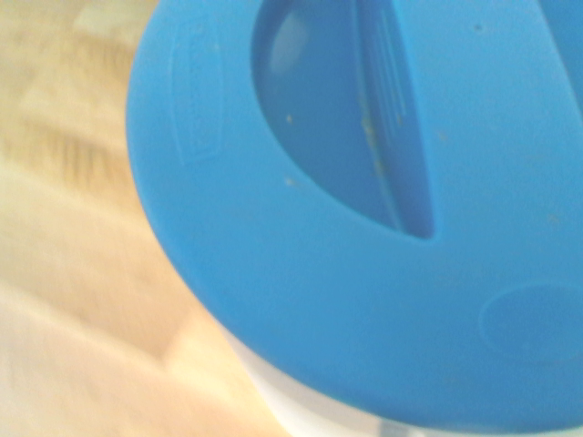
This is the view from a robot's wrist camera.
Figure out whether the spot at (47,418) or the spot at (85,140) is nearer the camera.
the spot at (47,418)
What's the range from the camera to the spot at (7,21)?
approximately 52.2 cm
Distance of the spot at (66,147) from the lens?
approximately 48.5 cm
Depth to the spot at (25,412), please.
approximately 42.4 cm
What's the length of the vector from the spot at (8,203) to the spot at (25,412)?
approximately 17.2 cm
